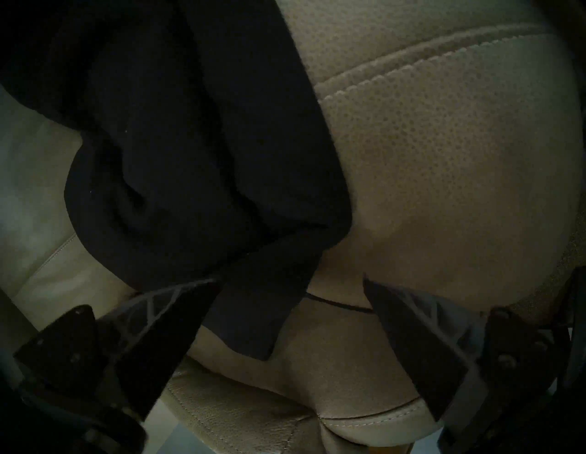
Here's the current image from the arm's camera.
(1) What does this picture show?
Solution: It shows a robot gripper's two open fingers near a dark cloth item lying on a tan cushioned seat.
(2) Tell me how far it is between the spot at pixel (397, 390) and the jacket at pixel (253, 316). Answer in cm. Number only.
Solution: 10.8
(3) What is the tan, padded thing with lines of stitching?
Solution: It is an upholstered seat, such as a sofa or armchair, that looks like leather.
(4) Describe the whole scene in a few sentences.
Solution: A dark piece of cloth or clothing lies draped over a beige, leather-like padded seat with visible stitching. Two dark gripper fingers reach in from the lower left and lower right. The lighting is dim.
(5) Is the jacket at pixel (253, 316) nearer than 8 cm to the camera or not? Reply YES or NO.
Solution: NO
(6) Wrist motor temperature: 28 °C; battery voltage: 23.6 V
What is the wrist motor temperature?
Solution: The wrist motor temperature is 28 °C.
